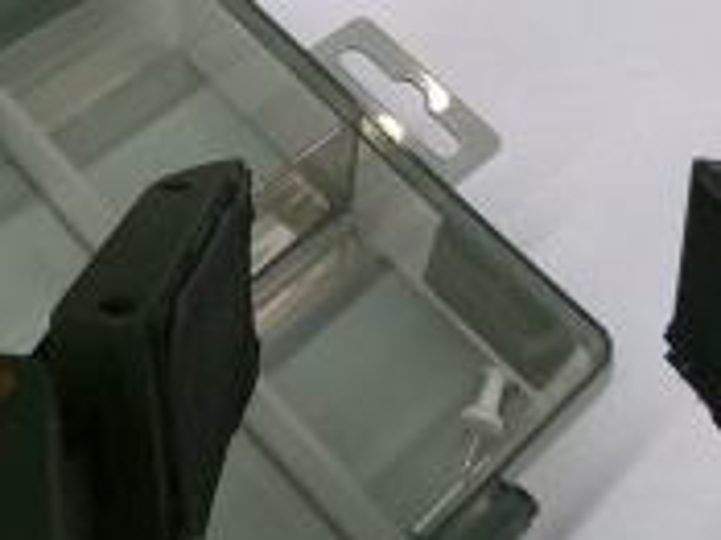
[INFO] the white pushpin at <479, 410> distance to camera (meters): 0.18
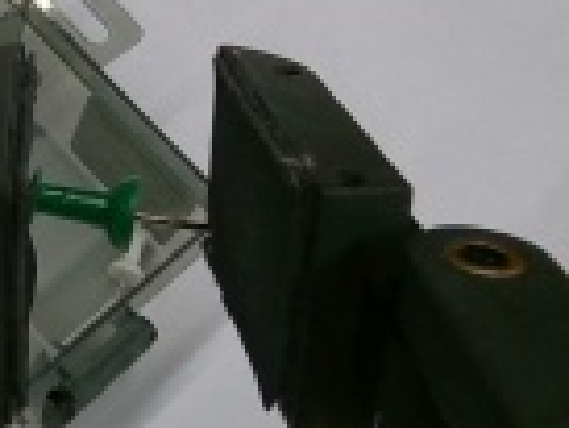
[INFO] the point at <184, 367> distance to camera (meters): 0.22
